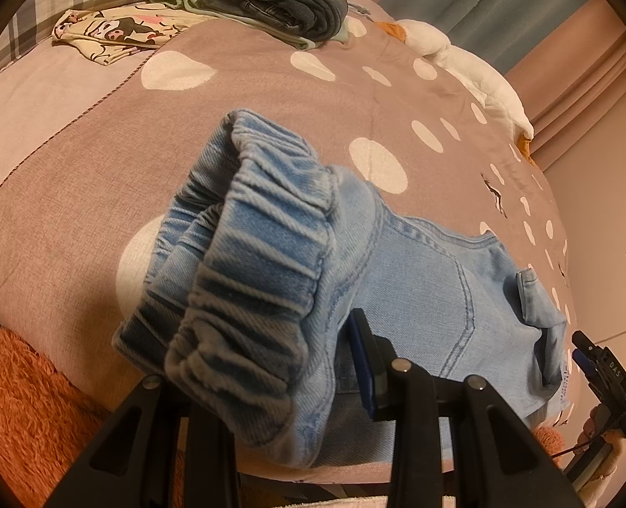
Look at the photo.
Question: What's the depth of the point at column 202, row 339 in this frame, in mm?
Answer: 64 mm.

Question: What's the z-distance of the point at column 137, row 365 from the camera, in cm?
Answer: That's 7.4 cm.

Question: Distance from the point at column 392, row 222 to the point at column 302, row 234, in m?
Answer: It comes to 0.084 m.

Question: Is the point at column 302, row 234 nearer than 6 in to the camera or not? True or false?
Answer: true

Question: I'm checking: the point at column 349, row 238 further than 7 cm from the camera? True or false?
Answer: true

